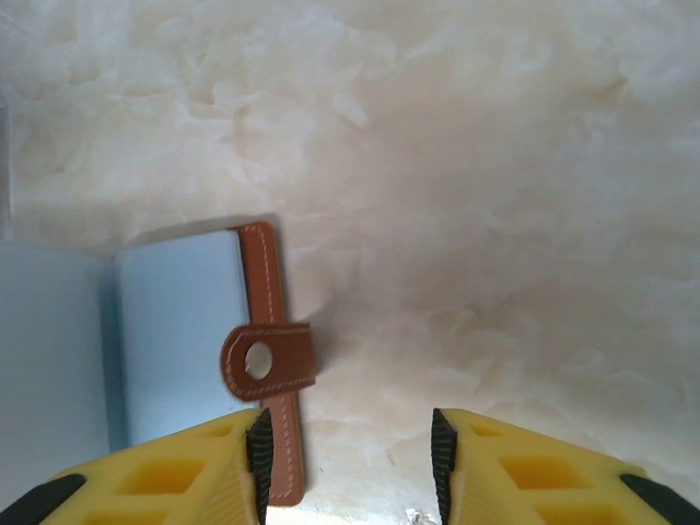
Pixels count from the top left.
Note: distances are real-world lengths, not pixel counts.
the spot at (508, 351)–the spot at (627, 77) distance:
10 cm
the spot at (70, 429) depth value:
15 cm
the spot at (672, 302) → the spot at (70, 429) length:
20 cm
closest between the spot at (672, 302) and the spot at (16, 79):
the spot at (672, 302)
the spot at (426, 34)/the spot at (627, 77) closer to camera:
the spot at (627, 77)
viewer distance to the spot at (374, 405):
15 cm
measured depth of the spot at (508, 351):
14 cm
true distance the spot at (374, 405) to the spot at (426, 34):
13 cm
